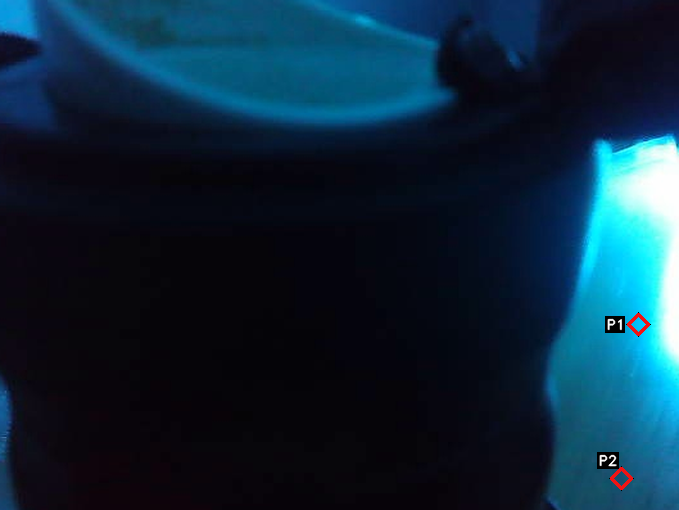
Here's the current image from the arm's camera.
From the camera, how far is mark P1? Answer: ~66.4 cm
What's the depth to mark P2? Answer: ~45.7 cm
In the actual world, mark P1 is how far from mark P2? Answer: ~25.8 cm
